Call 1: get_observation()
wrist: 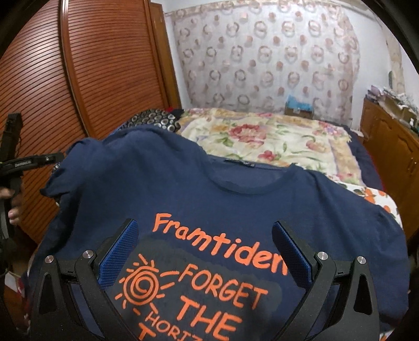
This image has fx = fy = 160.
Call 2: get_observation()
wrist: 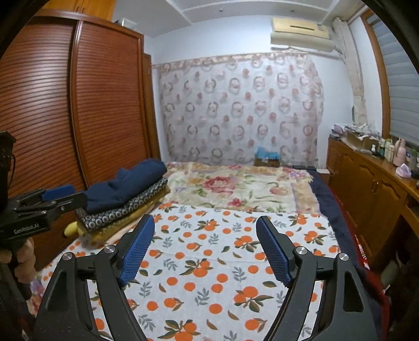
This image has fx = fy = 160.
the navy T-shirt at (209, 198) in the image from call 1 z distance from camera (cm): 23.3
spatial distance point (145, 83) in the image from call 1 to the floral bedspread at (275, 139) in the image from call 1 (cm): 93.4
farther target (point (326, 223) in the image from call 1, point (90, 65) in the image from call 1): point (90, 65) in the image from call 1
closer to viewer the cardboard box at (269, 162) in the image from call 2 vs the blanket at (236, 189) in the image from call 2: blanket
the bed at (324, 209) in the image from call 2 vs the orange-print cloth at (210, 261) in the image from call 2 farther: bed
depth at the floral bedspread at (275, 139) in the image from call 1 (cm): 87.9
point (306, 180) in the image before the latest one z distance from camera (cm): 21.8
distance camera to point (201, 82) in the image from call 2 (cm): 188.2
